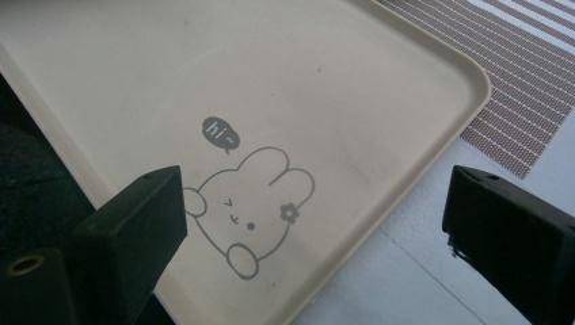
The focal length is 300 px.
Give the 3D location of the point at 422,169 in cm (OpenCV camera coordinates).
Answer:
(8.5, 0.5, 18.5)

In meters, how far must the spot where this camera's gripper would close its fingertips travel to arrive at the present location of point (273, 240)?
0.070

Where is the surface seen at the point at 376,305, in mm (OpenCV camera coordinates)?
(48, 76, 156)

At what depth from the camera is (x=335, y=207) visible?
180 mm

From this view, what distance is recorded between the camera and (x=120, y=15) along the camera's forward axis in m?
0.255

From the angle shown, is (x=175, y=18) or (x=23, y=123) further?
(x=175, y=18)

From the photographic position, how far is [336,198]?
18.2 centimetres

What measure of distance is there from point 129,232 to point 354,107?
0.182 meters

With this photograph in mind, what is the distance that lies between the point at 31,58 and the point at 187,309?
0.748 feet

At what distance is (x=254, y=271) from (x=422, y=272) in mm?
94

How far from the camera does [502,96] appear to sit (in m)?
0.229

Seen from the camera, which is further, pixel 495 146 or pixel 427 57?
pixel 427 57

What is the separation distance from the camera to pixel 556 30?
0.271m

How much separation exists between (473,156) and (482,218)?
14.4cm

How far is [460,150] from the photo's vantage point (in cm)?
20.4

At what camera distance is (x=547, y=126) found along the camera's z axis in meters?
0.217

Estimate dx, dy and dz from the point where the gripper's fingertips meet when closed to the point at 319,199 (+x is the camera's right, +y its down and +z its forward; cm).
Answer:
(1.1, 1.7, 6.9)

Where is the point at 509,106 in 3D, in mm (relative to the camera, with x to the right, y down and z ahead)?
(171, -43, 225)

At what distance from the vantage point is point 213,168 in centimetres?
18.9

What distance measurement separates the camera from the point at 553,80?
240 millimetres

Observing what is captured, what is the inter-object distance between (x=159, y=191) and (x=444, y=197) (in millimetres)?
174

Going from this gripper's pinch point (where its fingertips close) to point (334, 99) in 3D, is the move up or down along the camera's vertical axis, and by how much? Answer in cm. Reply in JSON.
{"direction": "up", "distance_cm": 5.3}

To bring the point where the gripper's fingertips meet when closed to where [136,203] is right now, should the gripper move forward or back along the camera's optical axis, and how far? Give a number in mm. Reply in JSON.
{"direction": "back", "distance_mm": 42}

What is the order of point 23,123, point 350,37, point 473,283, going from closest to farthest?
1. point 473,283
2. point 23,123
3. point 350,37

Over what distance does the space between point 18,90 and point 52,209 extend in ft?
0.308

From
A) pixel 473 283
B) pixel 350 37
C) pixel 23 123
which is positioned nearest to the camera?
pixel 473 283

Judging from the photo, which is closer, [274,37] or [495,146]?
[495,146]
